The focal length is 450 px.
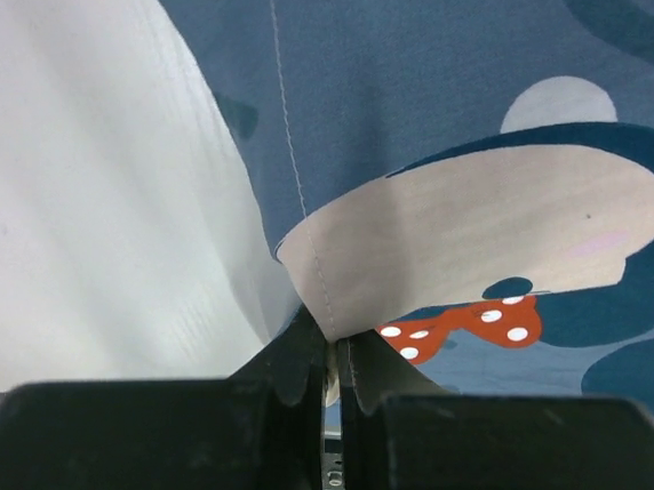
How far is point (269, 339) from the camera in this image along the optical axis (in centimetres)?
24.8

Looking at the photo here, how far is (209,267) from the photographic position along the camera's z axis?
0.701ft

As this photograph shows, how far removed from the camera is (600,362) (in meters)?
0.208

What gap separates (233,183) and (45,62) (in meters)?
0.075

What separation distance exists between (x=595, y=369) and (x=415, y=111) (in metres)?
0.167

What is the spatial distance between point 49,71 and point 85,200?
0.193ft

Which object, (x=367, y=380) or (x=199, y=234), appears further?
(x=199, y=234)

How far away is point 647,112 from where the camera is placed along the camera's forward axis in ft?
0.412

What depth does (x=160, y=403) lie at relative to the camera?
0.108 ft

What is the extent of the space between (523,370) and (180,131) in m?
0.187

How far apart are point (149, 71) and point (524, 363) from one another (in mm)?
200

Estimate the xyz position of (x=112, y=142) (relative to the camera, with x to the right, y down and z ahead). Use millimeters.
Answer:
(-83, -40, 171)

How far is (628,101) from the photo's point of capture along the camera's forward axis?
0.124 m

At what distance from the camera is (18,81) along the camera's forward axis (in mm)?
159

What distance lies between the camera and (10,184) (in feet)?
0.643

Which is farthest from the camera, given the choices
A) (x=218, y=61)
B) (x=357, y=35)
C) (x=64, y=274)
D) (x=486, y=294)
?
(x=64, y=274)

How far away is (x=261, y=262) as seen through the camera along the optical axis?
0.205m

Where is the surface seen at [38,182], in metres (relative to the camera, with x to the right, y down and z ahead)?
(-0.125, -0.027, 0.192)

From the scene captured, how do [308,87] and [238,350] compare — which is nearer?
[308,87]

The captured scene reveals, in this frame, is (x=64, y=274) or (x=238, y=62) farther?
(x=64, y=274)

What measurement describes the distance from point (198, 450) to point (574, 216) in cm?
14.8

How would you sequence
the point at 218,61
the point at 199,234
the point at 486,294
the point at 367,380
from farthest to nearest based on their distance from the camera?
the point at 199,234, the point at 486,294, the point at 218,61, the point at 367,380

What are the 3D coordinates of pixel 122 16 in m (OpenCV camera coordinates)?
(-0.063, -0.071, 0.138)
